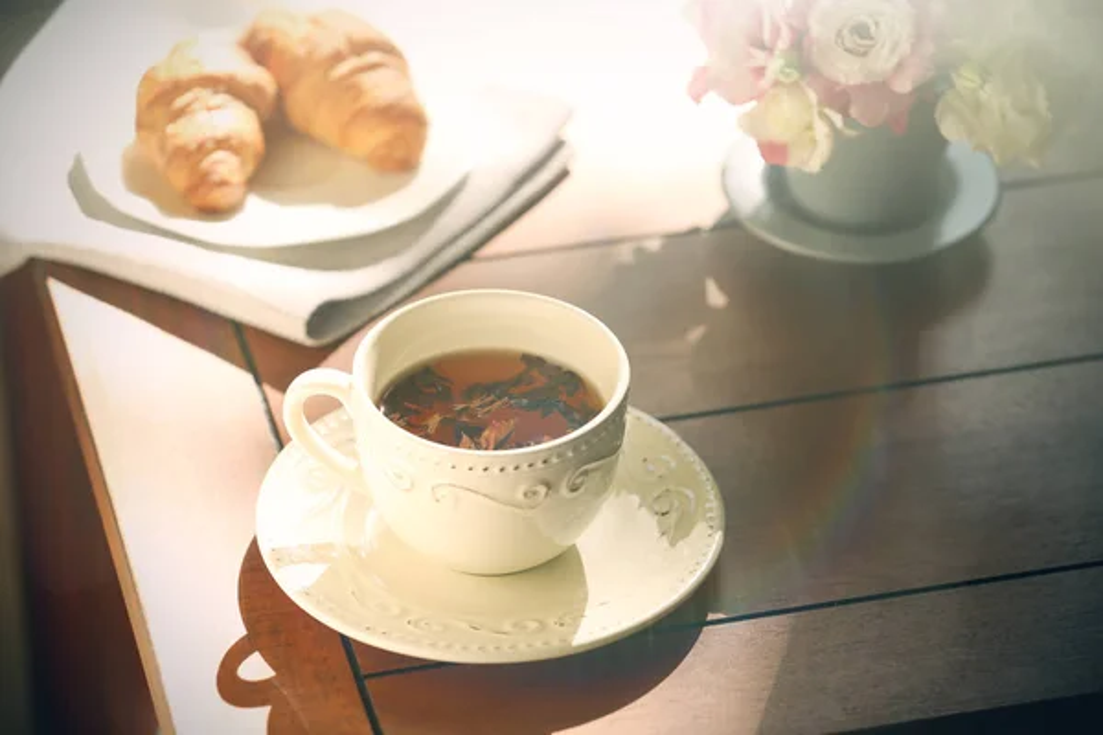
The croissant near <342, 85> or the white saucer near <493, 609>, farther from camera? croissant
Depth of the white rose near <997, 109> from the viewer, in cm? 75.8
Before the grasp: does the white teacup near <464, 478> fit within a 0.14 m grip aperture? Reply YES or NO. YES
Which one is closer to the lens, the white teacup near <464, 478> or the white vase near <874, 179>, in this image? white teacup
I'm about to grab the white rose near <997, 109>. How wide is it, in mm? 45
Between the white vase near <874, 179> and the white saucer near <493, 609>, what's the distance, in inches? 11.4
